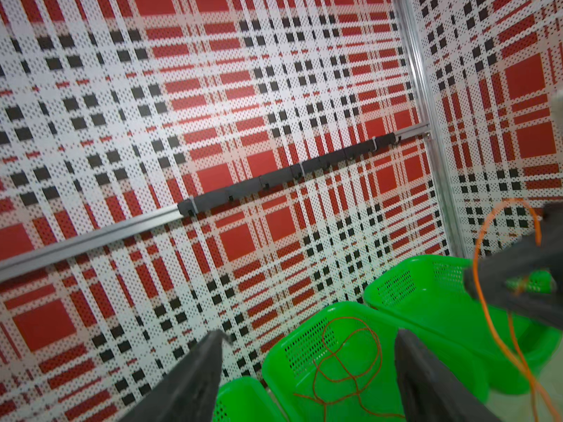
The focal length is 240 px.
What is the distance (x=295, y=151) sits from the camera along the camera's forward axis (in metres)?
0.618

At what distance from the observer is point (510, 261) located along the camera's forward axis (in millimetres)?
123

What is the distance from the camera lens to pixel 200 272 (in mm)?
572

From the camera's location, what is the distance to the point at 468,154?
0.652 metres

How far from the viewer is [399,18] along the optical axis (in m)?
0.693

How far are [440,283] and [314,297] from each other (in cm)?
36.8

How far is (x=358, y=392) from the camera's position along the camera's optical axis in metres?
0.468

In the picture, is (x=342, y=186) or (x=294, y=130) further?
(x=342, y=186)

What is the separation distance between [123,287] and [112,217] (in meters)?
0.134

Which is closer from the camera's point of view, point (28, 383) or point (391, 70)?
point (28, 383)

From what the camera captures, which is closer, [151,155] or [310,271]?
[151,155]

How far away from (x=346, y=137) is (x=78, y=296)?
68.8 centimetres

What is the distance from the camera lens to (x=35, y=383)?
1.614 ft

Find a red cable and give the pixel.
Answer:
[353,351]

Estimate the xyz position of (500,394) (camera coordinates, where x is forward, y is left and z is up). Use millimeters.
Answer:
(360, -368, -289)

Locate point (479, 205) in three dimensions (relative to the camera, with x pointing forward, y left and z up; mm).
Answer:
(671, -615, 15)

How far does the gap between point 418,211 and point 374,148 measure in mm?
278

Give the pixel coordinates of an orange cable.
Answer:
(485, 310)

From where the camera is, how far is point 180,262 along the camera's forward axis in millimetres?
557
